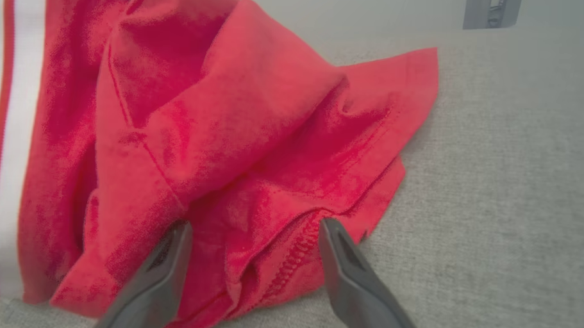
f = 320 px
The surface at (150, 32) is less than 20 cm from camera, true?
yes
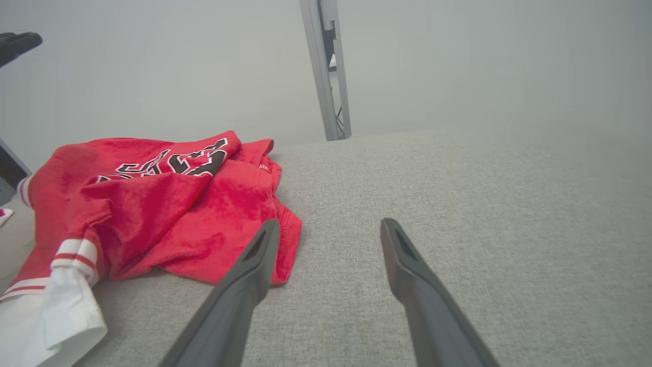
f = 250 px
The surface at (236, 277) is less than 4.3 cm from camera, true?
no
